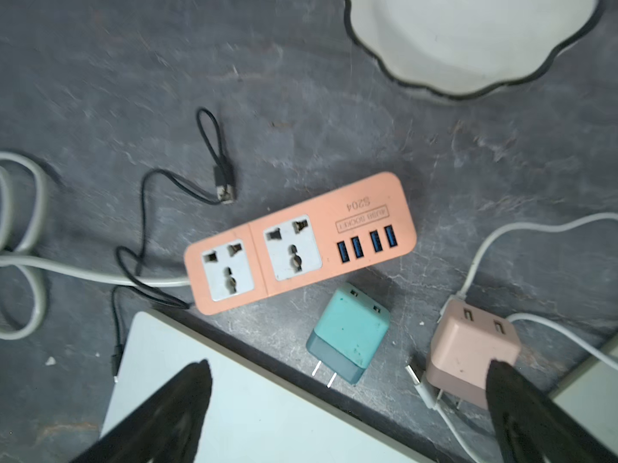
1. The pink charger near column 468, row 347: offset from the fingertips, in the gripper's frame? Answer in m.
right: 0.067 m, down: 0.052 m and forward: 0.054 m
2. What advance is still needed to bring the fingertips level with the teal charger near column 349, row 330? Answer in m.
0.072 m
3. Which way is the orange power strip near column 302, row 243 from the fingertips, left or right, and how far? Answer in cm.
left: 3.2 cm
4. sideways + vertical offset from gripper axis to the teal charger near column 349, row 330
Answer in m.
left: 0.001 m and down: 0.059 m
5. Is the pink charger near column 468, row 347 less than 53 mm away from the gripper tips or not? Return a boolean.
false
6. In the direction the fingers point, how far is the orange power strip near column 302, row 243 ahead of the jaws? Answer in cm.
9.7 cm
